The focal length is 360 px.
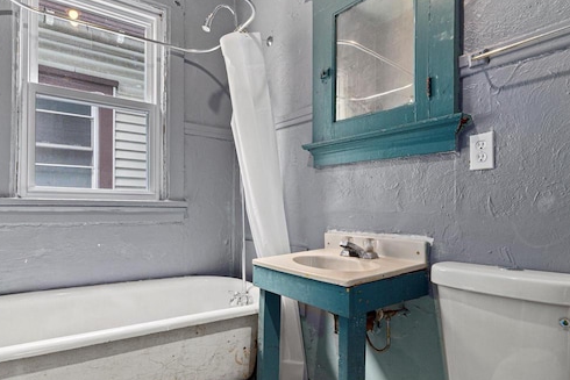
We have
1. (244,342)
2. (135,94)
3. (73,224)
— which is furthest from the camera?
(135,94)

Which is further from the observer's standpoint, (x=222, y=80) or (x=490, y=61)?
(x=222, y=80)

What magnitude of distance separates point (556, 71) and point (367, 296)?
0.82 metres

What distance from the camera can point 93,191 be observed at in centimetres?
199

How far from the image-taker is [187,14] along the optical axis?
232 centimetres

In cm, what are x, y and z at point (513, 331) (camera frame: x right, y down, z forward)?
(57, 36, 95)

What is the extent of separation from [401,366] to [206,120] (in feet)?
5.86

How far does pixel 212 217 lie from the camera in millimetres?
2369

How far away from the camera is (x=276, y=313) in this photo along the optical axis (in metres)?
1.47

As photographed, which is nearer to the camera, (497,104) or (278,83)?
(497,104)

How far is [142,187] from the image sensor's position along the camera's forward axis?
2.17m

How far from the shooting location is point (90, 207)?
1.91m

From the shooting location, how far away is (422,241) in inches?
53.0

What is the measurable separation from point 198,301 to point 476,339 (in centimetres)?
149

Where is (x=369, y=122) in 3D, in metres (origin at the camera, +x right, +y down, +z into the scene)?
(0.35, -0.28, 1.53)

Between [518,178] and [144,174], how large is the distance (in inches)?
74.5

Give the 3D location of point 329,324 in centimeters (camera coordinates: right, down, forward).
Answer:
(20, 63, 169)

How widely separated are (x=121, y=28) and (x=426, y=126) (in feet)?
6.28

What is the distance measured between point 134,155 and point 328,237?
1.30 meters

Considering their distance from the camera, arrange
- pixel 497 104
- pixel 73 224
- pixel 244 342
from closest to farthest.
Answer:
pixel 497 104 < pixel 244 342 < pixel 73 224

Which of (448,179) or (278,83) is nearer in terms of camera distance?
(448,179)

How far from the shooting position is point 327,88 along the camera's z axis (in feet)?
5.65

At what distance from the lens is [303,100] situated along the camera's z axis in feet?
6.28
